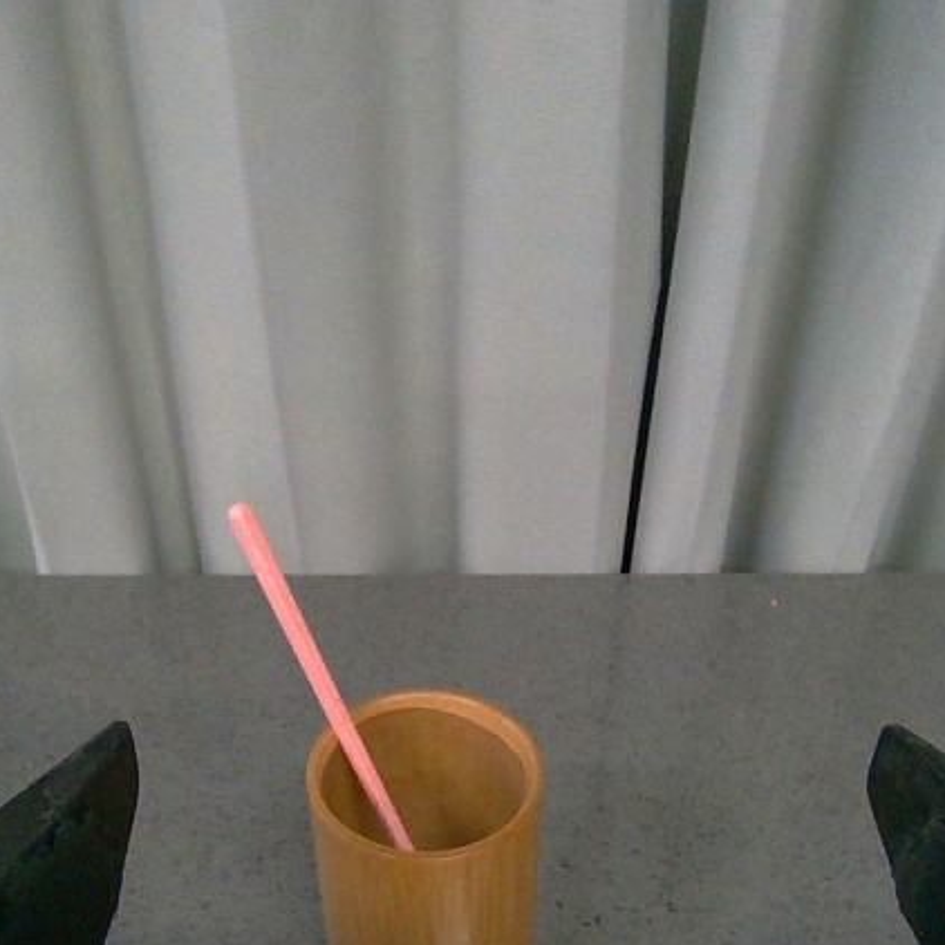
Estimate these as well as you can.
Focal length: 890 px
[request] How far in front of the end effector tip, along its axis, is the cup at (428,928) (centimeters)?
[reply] 11.4 cm from the fingertips.
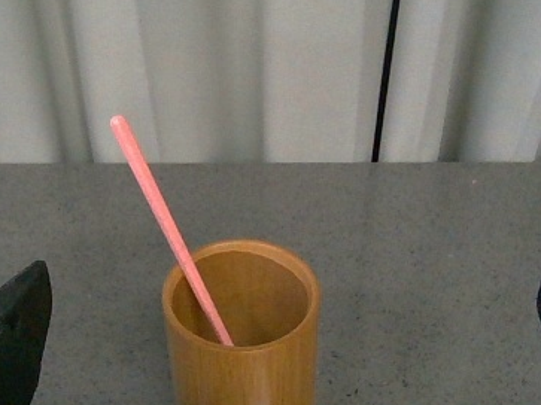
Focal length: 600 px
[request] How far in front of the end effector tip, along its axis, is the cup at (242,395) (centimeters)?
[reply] 11.4 cm from the fingertips.
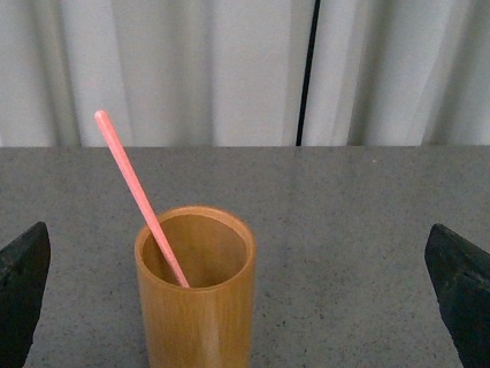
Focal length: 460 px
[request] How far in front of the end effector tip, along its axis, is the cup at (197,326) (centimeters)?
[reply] 11.5 cm from the fingertips.
